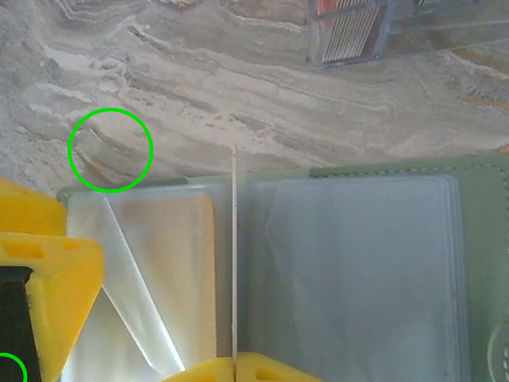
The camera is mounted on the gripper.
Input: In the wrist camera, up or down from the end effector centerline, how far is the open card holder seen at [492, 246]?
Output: 1.0 cm up
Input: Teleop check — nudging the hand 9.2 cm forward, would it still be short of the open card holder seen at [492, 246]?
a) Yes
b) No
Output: b)
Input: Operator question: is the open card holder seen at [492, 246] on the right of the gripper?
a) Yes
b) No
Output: a)
